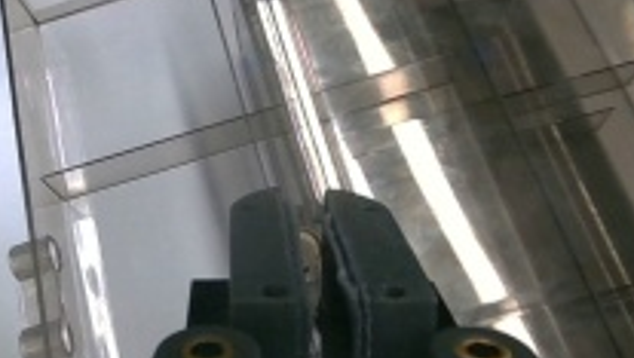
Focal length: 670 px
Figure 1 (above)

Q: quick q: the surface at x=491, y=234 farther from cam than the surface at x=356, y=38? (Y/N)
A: N
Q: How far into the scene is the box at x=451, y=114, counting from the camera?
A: 17.9 centimetres
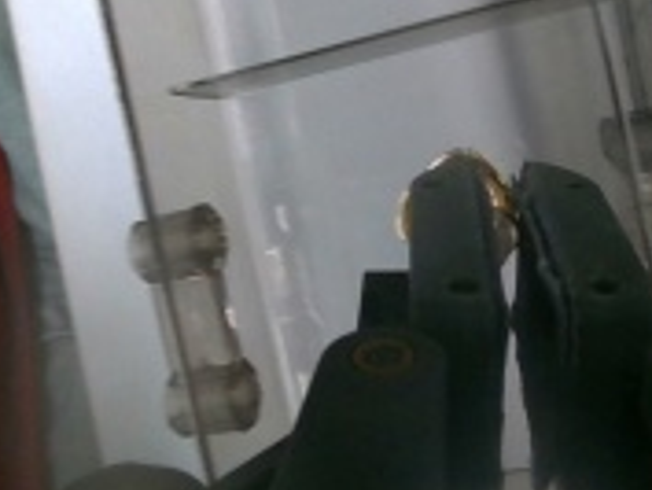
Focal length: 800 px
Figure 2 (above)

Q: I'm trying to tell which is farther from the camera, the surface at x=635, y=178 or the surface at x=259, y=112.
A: The surface at x=259, y=112
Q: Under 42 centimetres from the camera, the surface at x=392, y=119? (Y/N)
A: Y
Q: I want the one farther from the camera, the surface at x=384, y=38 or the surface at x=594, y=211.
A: The surface at x=384, y=38
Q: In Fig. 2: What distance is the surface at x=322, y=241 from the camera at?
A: 21.1 centimetres
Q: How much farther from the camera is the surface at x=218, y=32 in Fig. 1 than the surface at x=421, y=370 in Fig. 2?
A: 23.7 centimetres
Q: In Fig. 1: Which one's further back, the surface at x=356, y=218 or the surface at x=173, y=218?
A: The surface at x=173, y=218
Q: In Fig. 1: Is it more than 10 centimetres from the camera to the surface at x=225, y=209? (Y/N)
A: Y
